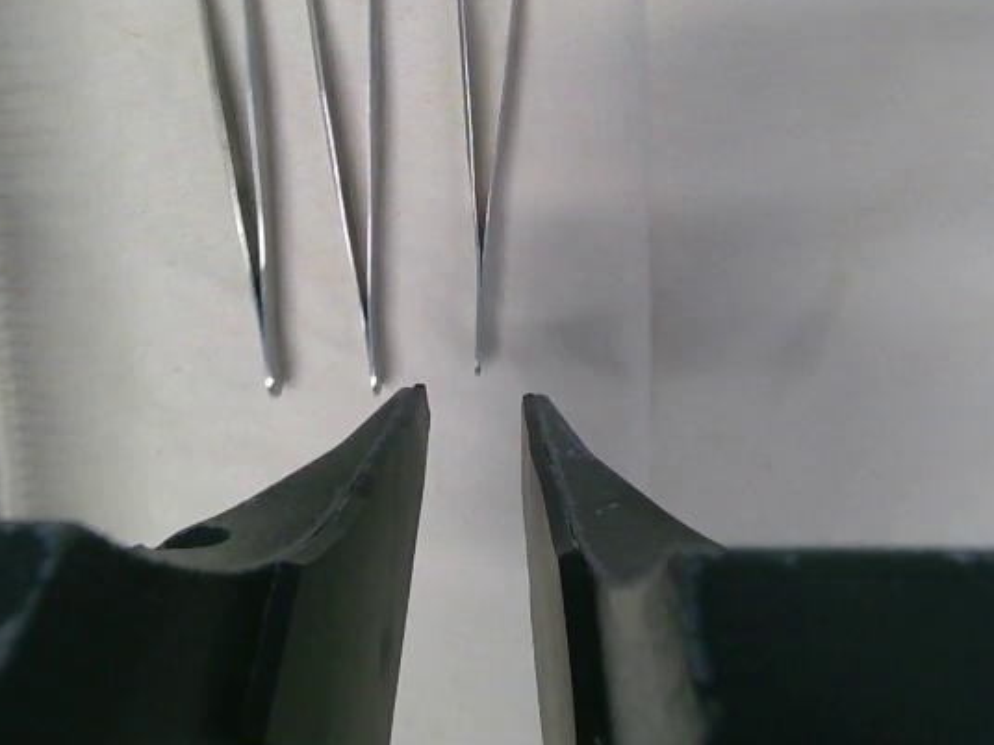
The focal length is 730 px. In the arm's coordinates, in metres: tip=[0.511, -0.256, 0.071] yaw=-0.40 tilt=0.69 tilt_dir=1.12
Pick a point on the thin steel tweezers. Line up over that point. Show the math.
Thin steel tweezers: at (247, 121)
Spot straight below the gripper: (473, 356)
Gap right in the image: about -0.056 m
Gap up in the image: about 0.060 m
Image right, in the arm's axes = (cos(yaw), sin(yaw)) = (cos(-0.40), sin(-0.40)) = (0.921, -0.389)
Image up, in the arm's axes = (-sin(yaw), cos(yaw)) = (0.389, 0.921)
Move = gap right * image right + gap up * image up = -0.056 * (0.921, -0.389) + 0.060 * (0.389, 0.921) = (-0.028, 0.077) m
New position = tip + move = (0.511, -0.256) + (-0.028, 0.077) = (0.483, -0.179) m
Length of the move = sqrt((-0.028)^2 + 0.077^2) = 0.082 m
Already lined up (within 0.02 m)? 0.082 >= 0.02, so no
